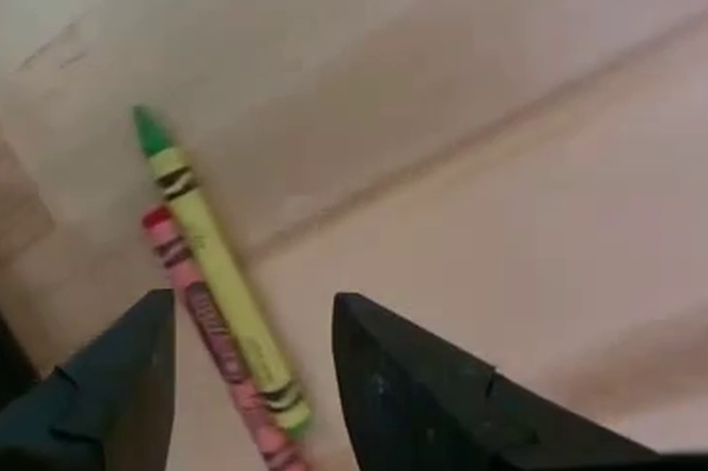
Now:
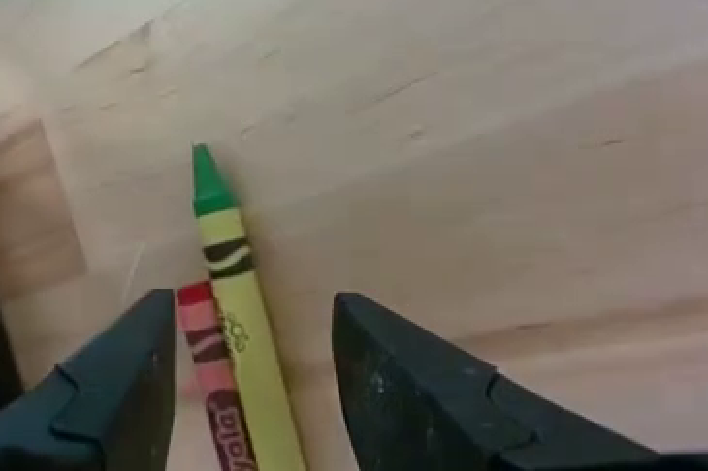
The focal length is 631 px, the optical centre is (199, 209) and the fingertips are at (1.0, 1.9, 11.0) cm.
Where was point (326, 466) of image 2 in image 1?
[283, 311]
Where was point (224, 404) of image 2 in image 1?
[196, 292]
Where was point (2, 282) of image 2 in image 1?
out of view
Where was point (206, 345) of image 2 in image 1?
[174, 253]
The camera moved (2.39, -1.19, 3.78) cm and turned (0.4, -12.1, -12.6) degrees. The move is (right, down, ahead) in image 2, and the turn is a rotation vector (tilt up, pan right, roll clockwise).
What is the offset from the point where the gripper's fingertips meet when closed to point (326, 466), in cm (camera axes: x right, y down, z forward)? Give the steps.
Same point in image 1: (283, 311)
Lens distortion: small
Corrected for the turn = (283, 311) rotated by (-0.4, 12.1, 12.6) degrees = (397, 352)
Shift in y = 352 - 466 = -114 px
Pixels from centre = 352 - 209 = 143 px
Depth = (focal length × move down - pixels from centre × move ahead) / shift = (631 × (-1.19) - 143 × 3.78) / (-114) = (-750.89 - 540.54) / (-114) = -1291.43 / (-114) = 11.3 cm
Right of the camera = (x - centre x) × depth / focal length = (326 - 199) × 11.3 / 631 = 2.3 cm
Down from the camera = (y - centre y) × depth / focal length = (466 - 209) × 11.3 / 631 = 4.6 cm
Offset = (right, down, depth) - fingertips = (2.3, 4.6, 11.3) - (1.0, 1.9, 11.0) = (1.3, 2.7, 0.3) cm
Between the fingers? no
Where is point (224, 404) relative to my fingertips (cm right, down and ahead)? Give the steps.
Same point in image 1: (196, 292)
Lens distortion: small
Corrected for the turn = (196, 292) rotated by (-0.4, 12.1, 12.6) degrees = (311, 310)
Shift in y = 310 - 404 = -94 px
Pixels from centre = 310 - 209 = 101 px
Depth = (focal length × move down - pixels from centre × move ahead) / shift = (631 × (-1.19) - 101 × 3.78) / (-94) = (-750.89 - 381.78) / (-94) = -1132.67 / (-94) = 12.0 cm
Right of the camera = (x - centre x) × depth / focal length = (224 - 199) × 12.0 / 631 = 0.5 cm
Down from the camera = (y - centre y) × depth / focal length = (404 - 209) × 12.0 / 631 = 3.7 cm
Offset = (right, down, depth) - fingertips = (0.5, 3.7, 12.0) - (1.0, 1.9, 11.0) = (-0.5, 1.8, 1.0) cm
Between the fingers? no
